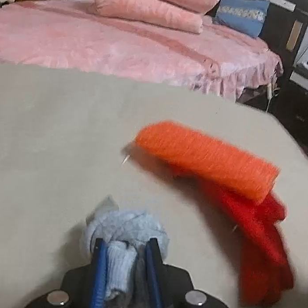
<question>Distance of the knotted blue sock near 124,233 from the lens, in centimeters? Digits only.</question>
<answer>11.8</answer>
<question>What depth does the camera see the spot at 32,158 at, in centimeters? Digits only.</question>
<answer>23.3</answer>
<question>Can you tell how far the spot at 50,154 is from the camera, in centimeters? Digits only.</question>
<answer>24.3</answer>
<question>I need to know which is nearer the camera, the spot at 297,182 or the spot at 62,15.</question>
<answer>spot at 297,182</answer>
<question>Is the spot at 224,30 nearer than 300 cm to the camera or not?</question>
<answer>yes</answer>
<question>Using depth, how far is the spot at 224,30 from the knotted blue sock near 124,233, in centimeters? Digits only.</question>
<answer>201.1</answer>
<question>The spot at 95,107 to the spot at 297,182, how far, in centimeters? Digits only.</question>
<answer>28.0</answer>
<question>I'd like the distance from the camera to the spot at 52,206. Give it in centimeters. Digits only.</question>
<answer>19.5</answer>
